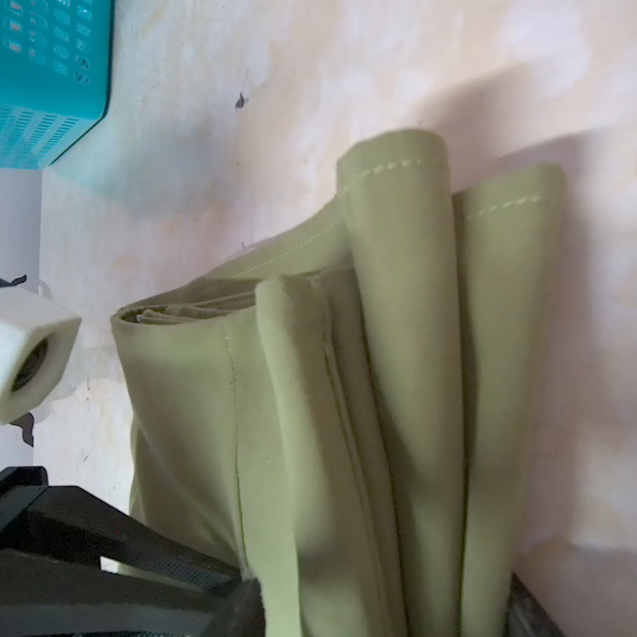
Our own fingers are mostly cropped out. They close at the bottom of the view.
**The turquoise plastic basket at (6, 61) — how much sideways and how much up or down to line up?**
Move the gripper 235 millimetres to the left and 125 millimetres up.

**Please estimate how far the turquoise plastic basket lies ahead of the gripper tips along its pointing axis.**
That'd be 266 millimetres.

